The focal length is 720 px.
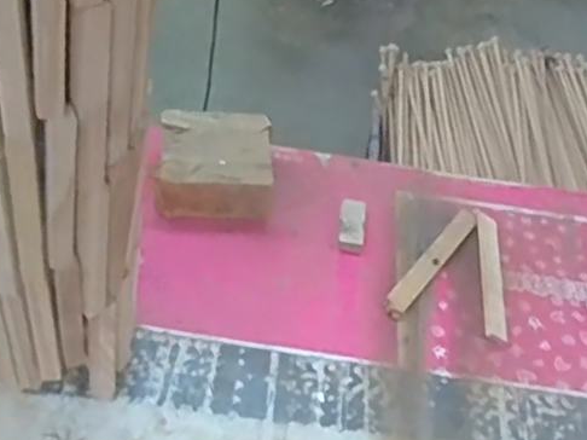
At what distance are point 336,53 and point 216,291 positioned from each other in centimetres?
171.6

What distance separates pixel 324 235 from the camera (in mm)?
954

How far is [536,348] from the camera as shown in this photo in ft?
2.854

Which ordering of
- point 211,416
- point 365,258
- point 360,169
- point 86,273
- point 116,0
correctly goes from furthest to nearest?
point 360,169 > point 365,258 > point 211,416 > point 86,273 > point 116,0

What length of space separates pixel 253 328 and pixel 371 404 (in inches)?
6.50

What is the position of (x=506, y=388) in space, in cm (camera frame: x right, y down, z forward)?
(24.2, 19.2, 82.3)

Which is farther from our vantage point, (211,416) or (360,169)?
(360,169)

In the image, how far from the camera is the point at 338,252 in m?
0.934

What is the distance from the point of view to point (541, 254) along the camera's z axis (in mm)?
983

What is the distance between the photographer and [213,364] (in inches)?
31.34

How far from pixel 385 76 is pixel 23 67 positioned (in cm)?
122.6

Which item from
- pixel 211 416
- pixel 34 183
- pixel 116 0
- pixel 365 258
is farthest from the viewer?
pixel 365 258

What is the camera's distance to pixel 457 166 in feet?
4.718

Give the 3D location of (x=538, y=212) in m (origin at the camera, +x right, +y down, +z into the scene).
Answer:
(0.353, -0.011, 1.052)

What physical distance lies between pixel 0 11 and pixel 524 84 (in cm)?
140.1

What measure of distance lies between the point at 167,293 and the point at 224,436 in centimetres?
20.3

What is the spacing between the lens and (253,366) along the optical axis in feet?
2.633

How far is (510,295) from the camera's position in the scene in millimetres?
924

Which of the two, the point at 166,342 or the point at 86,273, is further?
the point at 166,342

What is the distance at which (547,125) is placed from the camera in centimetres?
151.7

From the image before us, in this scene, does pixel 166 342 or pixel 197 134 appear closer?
pixel 166 342

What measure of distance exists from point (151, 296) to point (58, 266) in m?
0.277

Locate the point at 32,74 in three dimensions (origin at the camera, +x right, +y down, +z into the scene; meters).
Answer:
(-0.161, -0.089, 0.443)
